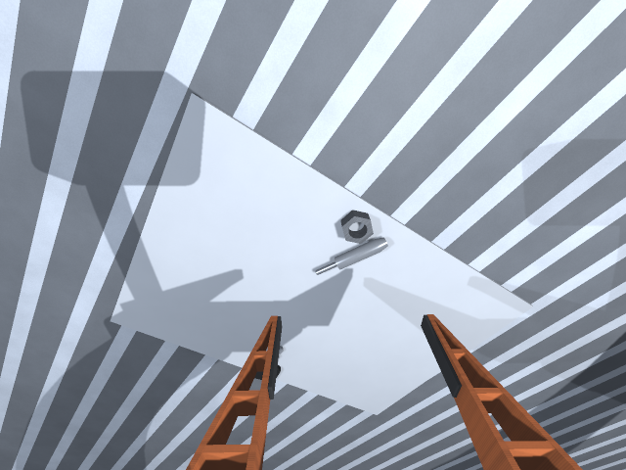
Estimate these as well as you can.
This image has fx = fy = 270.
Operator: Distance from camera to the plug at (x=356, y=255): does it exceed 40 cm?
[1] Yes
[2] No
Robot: 2
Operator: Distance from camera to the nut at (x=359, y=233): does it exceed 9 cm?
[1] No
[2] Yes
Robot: 2
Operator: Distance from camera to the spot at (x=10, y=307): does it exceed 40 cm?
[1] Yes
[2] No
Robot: 2
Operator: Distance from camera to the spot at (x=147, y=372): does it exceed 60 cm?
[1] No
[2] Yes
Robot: 1
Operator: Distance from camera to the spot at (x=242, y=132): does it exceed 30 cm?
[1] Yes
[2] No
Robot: 2
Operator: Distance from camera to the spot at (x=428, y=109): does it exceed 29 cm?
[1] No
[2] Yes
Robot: 1
